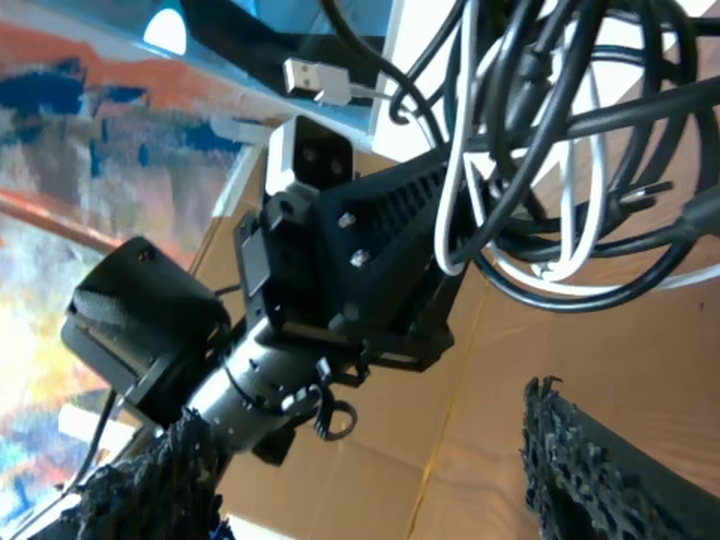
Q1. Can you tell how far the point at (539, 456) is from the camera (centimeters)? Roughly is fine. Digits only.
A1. 9

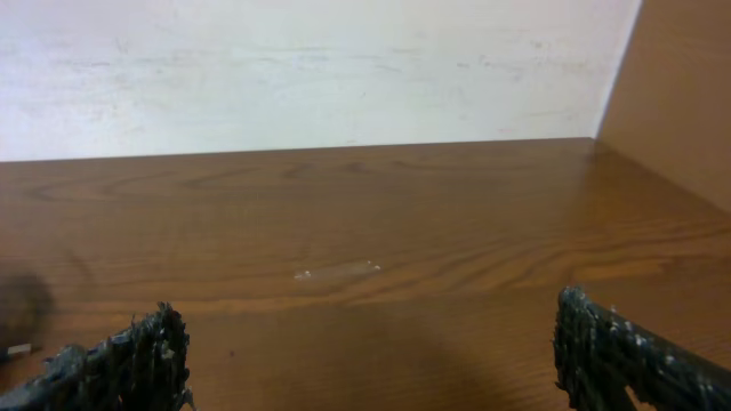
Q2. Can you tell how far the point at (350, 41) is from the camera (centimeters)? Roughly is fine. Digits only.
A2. 54

